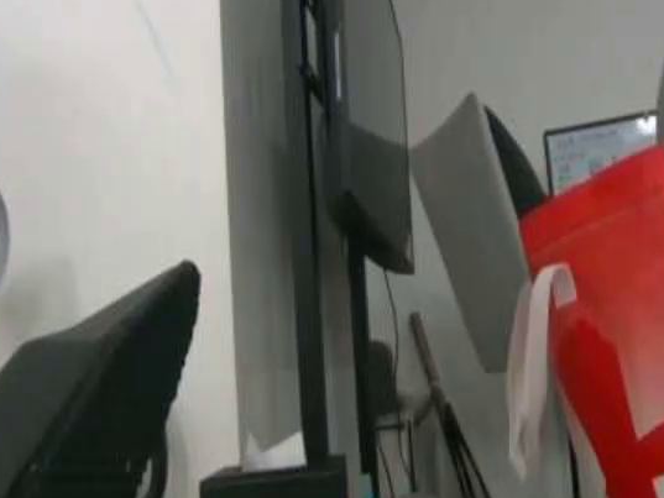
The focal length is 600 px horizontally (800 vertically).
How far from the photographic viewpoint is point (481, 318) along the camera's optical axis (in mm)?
2102

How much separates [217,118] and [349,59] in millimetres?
244

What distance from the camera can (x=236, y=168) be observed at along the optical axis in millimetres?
1095

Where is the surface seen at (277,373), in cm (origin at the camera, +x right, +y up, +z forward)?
(-9.9, -18.6, 117.9)

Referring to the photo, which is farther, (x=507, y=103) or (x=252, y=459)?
(x=507, y=103)

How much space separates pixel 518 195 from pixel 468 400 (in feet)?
4.174

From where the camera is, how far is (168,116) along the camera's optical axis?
108.2cm

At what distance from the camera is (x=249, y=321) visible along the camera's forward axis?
1.083 meters

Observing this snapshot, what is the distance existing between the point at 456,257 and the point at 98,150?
128.7 centimetres

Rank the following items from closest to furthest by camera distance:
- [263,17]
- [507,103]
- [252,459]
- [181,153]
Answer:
1. [252,459]
2. [181,153]
3. [263,17]
4. [507,103]

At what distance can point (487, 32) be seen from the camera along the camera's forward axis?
305.6 centimetres

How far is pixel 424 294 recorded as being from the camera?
2.965 m

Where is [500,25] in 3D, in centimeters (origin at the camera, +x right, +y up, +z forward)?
(89.1, 87.7, 303.7)

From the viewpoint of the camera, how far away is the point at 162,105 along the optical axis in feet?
3.566

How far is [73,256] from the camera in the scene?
109.1cm

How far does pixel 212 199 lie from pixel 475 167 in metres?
1.019

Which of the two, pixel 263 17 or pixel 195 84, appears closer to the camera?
pixel 195 84

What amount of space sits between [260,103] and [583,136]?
1905mm

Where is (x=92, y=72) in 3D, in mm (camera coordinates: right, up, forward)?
(-422, 236, 1123)

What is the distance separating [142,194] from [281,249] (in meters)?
0.303

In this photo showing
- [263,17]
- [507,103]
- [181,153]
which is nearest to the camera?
[181,153]

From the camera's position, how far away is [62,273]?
1.092 m
